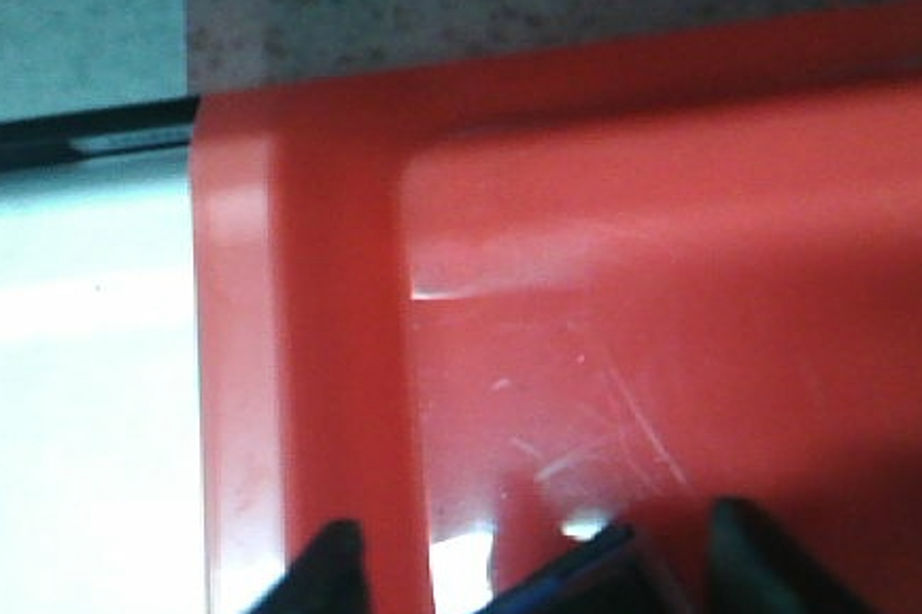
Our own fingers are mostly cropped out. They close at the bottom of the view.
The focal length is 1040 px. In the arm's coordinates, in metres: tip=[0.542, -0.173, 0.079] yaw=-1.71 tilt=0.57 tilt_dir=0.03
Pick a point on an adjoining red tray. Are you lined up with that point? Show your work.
Adjoining red tray: pixel (525, 300)
Spot straight below the gripper: (553, 594)
Gap right in the image ≈ -0.009 m
Gap up in the image ≈ 0.044 m
Image right, in the arm's axes = (cos(yaw), sin(yaw)) = (cos(-1.71), sin(-1.71)) = (-0.139, -0.990)
Image up, in the arm's axes = (-sin(yaw), cos(yaw)) = (0.990, -0.139)
Move = gap right · image right + gap up · image up = -0.009 · (-0.139, -0.990) + 0.044 · (0.990, -0.139) = (0.045, 0.003) m
Target = tip + move = (0.542, -0.173) + (0.045, 0.003) = (0.587, -0.170) m
Distance to move = √(0.045² + 0.003²) = 0.045 m
Lined up (within 0.02 m)? 0.045 ≥ 0.02, so no
